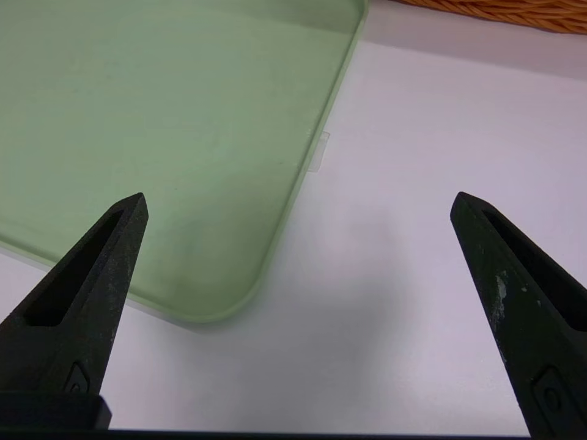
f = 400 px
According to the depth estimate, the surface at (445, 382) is 19 cm from the camera.
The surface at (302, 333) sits 20 cm from the camera.
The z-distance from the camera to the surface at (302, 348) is 20 cm.
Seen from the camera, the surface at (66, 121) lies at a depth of 27 cm.
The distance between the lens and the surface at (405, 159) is 25 cm.
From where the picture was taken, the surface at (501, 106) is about 26 cm away.
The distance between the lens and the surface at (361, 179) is 24 cm.
